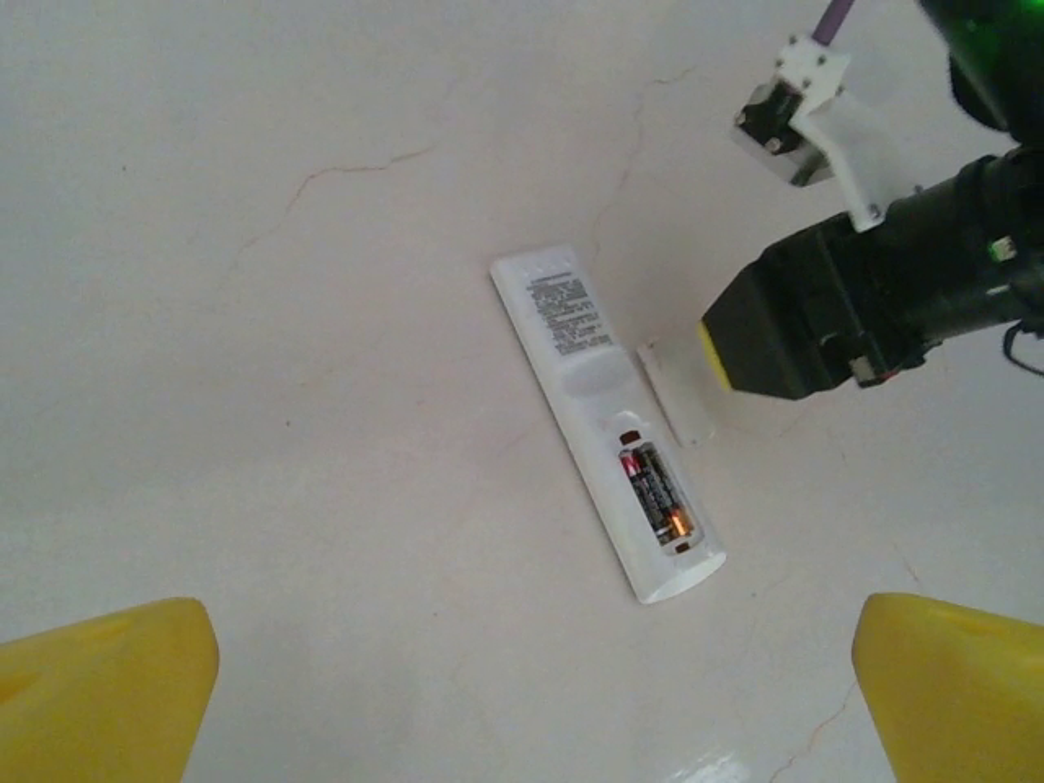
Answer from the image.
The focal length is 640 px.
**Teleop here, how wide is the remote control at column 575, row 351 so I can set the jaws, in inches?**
Around 2.0 in, I'd say.

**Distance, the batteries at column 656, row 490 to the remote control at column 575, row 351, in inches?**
About 3.0 in.

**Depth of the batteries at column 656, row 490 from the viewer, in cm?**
Around 30.0 cm.

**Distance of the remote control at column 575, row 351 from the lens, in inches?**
The camera is 12.3 in from the remote control at column 575, row 351.

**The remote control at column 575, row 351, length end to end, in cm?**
Maybe 18.0 cm.

